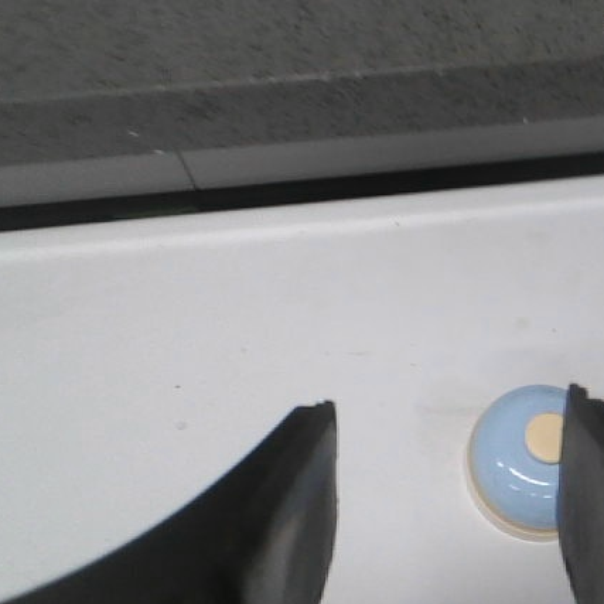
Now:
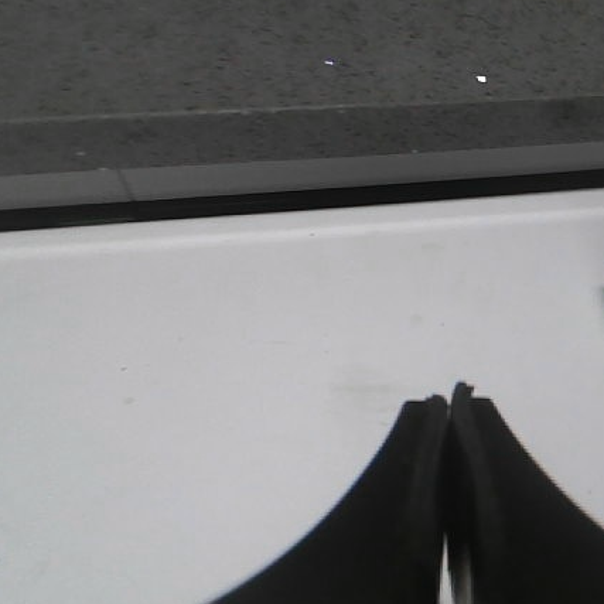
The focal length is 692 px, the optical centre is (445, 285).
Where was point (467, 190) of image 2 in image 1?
[585, 167]
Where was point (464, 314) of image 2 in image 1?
[587, 319]
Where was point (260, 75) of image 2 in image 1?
[343, 33]
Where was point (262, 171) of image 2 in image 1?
[345, 151]
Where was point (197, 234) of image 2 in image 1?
[273, 225]
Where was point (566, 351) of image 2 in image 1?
out of view
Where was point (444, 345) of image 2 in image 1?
[564, 358]
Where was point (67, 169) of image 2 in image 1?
[124, 152]
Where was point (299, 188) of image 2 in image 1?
[387, 170]
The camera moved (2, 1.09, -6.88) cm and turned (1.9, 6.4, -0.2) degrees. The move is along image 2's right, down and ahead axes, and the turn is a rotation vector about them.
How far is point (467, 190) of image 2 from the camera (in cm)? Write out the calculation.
Match in image 1: (585, 167)
Lens distortion: small
Corrected for the turn = (585, 167) rotated by (-1.9, -6.4, 0.2) degrees = (506, 193)
Disparity in x = 506 - 467 = 39 px
Pixels from centre = 506 - 445 = 61 px
Depth = (focal length * move right - pixels from centre * move ahead) / disparity = (692 * 2 - 61 * (-6.88)) / 39 = (1384 - (-419.68)) / 39 = 1803.68 / 39 = 46.2 cm
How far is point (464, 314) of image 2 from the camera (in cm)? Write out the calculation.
Match in image 1: (587, 319)
Lens distortion: small
Corrected for the turn = (587, 319) rotated by (-1.9, -6.4, 0.2) degrees = (508, 342)
Disparity in x = 508 - 464 = 44 px
Pixels from centre = 508 - 445 = 63 px
Depth = (focal length * move right - pixels from centre * move ahead) / disparity = (692 * 2 - 63 * (-6.88)) / 44 = (1384 - (-433.44)) / 44 = 1817.44 / 44 = 41.3 cm
